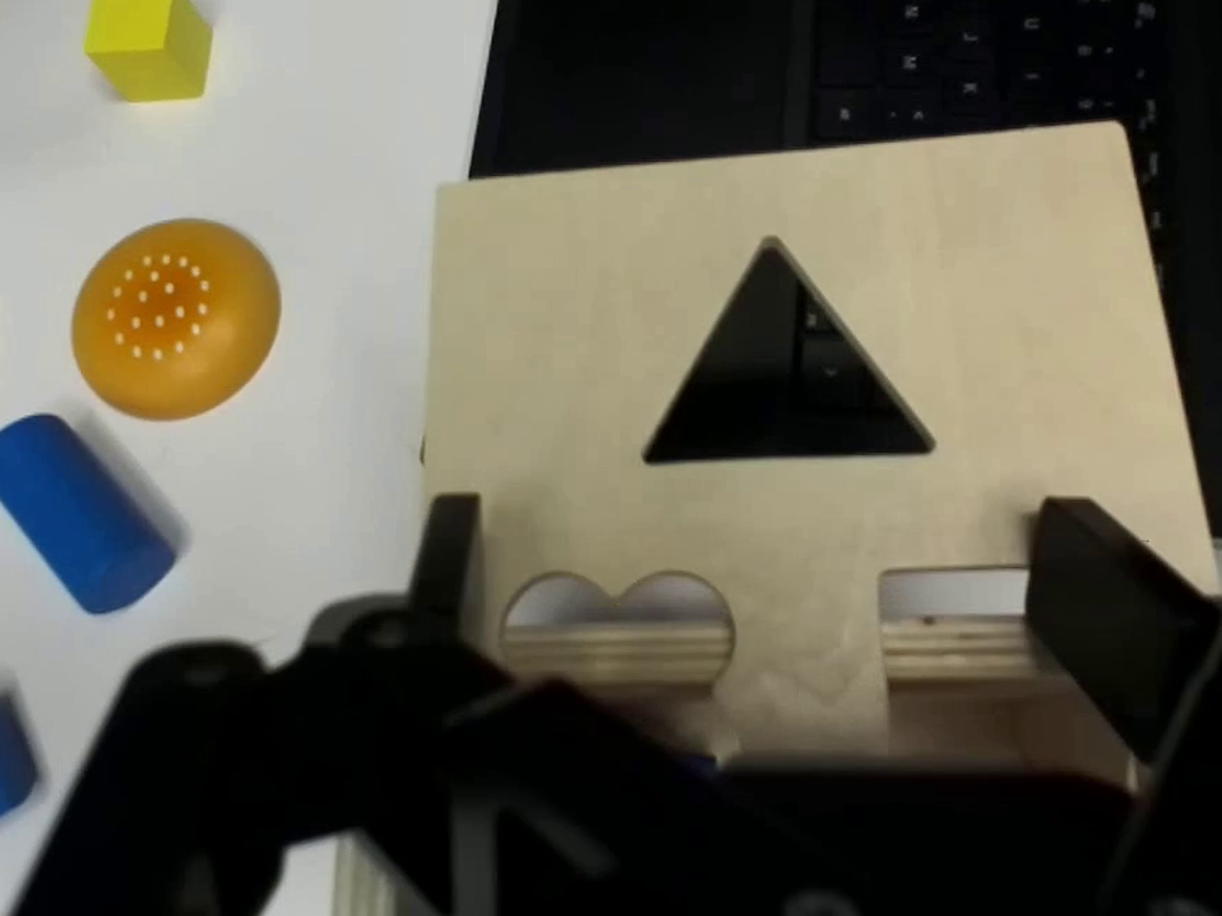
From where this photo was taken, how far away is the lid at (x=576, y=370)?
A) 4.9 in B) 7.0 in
B)
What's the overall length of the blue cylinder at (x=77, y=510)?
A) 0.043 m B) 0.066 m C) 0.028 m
B)
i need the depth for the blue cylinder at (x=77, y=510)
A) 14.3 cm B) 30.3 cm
B)
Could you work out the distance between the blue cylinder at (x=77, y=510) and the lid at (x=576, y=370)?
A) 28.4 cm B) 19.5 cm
B)
